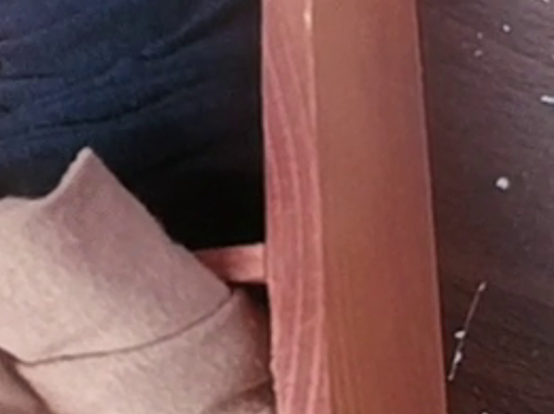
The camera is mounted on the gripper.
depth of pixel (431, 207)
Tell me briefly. Its depth is about 13 centimetres.
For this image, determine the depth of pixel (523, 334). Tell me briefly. 12 centimetres from the camera.
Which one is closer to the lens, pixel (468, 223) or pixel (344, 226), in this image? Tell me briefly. Going with pixel (344, 226).
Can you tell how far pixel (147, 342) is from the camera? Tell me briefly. 8 centimetres.
